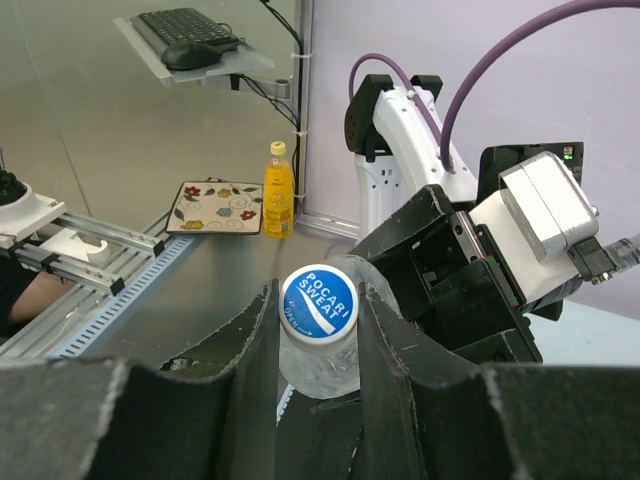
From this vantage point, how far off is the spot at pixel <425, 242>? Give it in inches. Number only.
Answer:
10.0
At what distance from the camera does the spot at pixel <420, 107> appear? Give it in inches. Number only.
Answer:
17.4
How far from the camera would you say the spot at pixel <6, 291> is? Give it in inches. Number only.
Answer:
31.0
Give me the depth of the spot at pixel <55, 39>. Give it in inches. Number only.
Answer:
53.4
